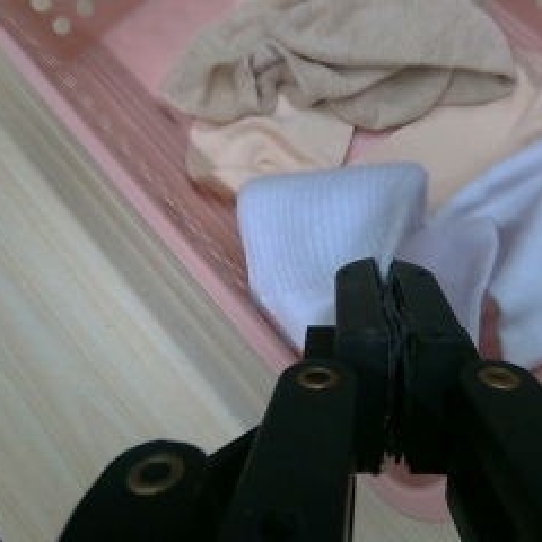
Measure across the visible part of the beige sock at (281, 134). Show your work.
Actual size ≈ 7.7 cm
Edges: (188, 161), (338, 119)
Size in the image = √((338 - 188)² + (161 - 119)²) = 156 px
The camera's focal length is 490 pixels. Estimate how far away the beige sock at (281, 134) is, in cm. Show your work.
Depth = focal length · actual size / size in the image = 490 · 7.7 / 156 = 24.2 cm
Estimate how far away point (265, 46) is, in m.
0.24
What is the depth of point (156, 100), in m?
0.26
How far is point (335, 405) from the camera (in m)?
0.07
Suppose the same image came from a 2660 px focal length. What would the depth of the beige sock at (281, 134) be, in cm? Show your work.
Depth = focal length · actual size / size in the image = 2660 · 7.7 / 156 = 131.3 cm
